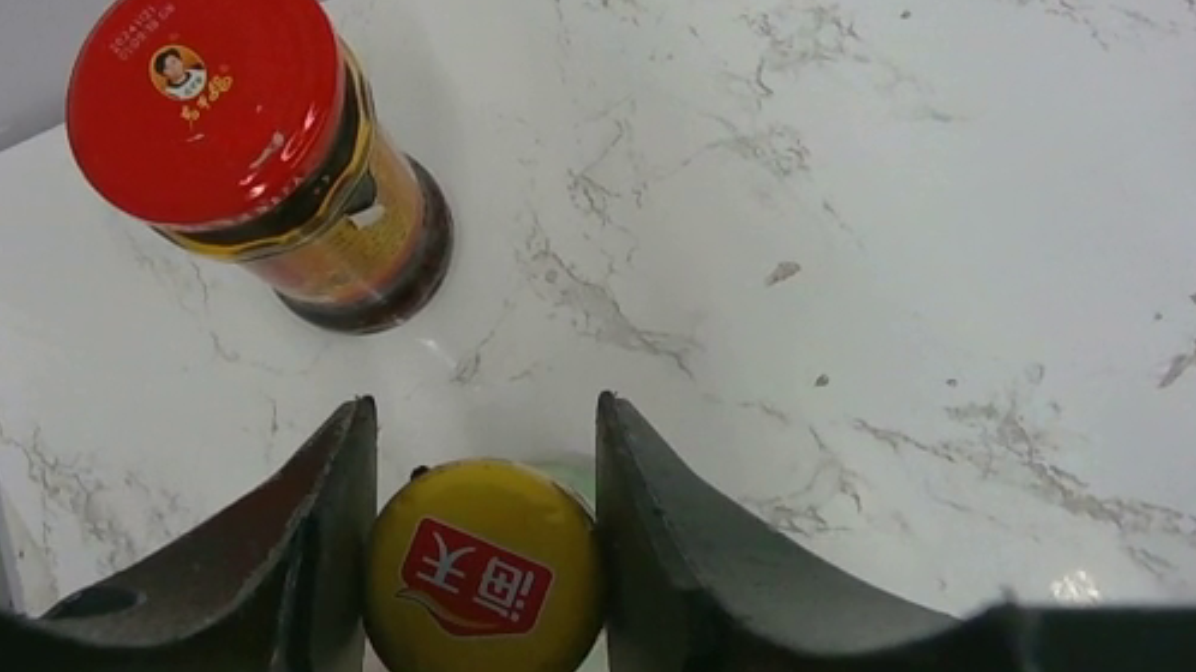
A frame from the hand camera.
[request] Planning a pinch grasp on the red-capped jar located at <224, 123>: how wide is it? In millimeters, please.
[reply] 61 mm wide.
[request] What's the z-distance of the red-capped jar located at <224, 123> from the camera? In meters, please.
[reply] Close to 0.207 m.
